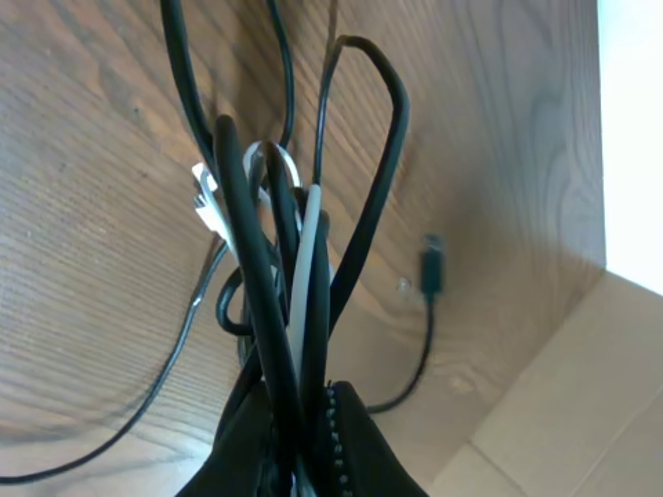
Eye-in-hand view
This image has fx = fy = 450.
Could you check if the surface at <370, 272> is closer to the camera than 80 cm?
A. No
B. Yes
B. Yes
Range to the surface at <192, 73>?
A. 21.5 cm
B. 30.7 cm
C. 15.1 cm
A. 21.5 cm
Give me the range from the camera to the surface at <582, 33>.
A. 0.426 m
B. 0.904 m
A. 0.426 m
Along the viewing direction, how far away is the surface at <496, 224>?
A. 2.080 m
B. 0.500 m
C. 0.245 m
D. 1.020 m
B. 0.500 m
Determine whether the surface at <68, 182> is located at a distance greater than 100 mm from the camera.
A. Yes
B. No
A. Yes
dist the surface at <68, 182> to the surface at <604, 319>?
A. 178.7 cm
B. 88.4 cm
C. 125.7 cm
B. 88.4 cm
